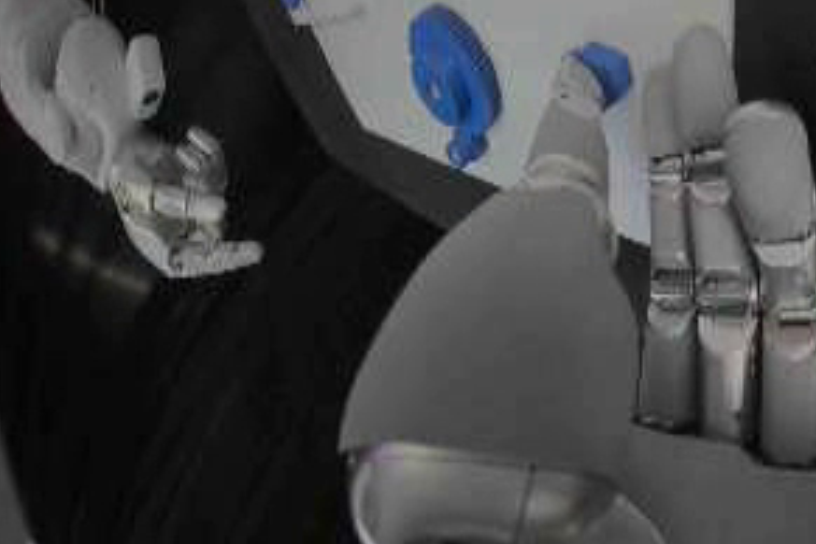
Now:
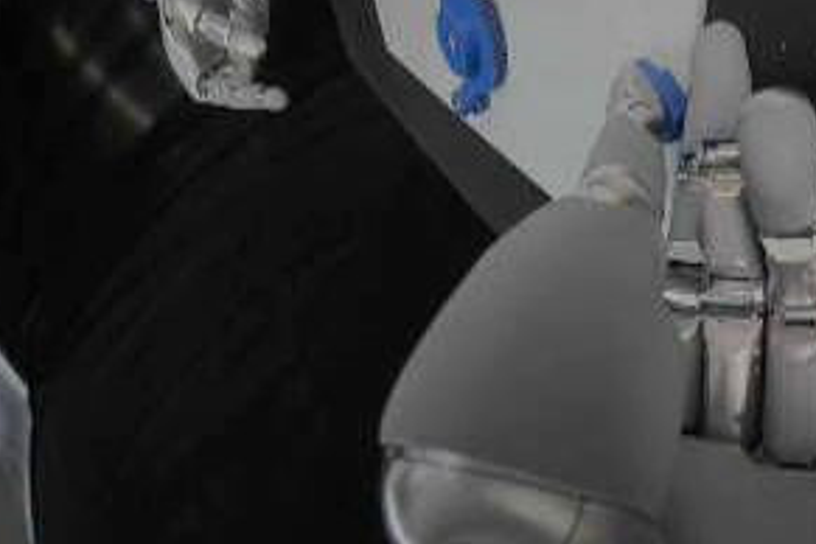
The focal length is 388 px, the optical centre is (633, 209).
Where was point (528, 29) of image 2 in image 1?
[519, 44]
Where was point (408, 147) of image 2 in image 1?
[405, 218]
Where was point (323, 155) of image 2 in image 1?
[324, 257]
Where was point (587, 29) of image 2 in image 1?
[592, 18]
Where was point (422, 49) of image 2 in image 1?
[402, 111]
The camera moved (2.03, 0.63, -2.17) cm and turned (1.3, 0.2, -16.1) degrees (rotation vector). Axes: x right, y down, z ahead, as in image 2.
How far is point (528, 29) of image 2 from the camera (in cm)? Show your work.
In image 1: (519, 44)
Lens distortion: too large to triangulate
Depth by eye ≈ 18.7 cm
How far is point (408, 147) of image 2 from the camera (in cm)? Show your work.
In image 1: (405, 218)
Lens distortion: too large to triangulate
Depth by eye ≈ 102.0 cm
